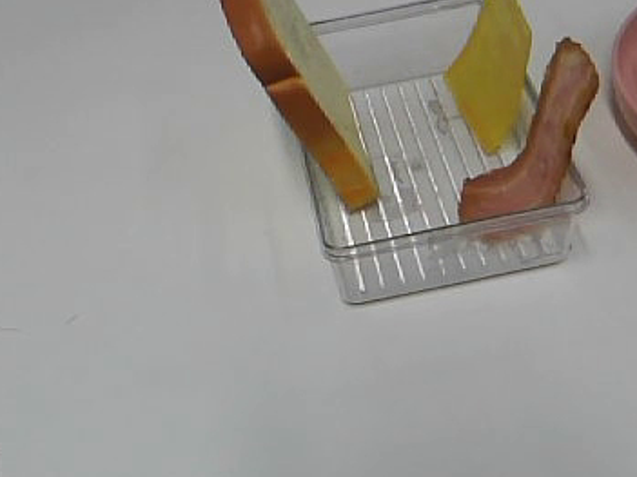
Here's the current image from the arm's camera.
greater camera distance (point (481, 97), point (490, 369)) ... Point (481, 97)
greater camera distance (point (456, 285), point (117, 131)) ... Point (117, 131)
point (260, 272) camera distance ... 48.4 cm
depth of point (166, 372) ... 44.6 cm
point (552, 349) distance from lens ... 42.9 cm
point (260, 272) to point (166, 372) straight line ... 7.6 cm
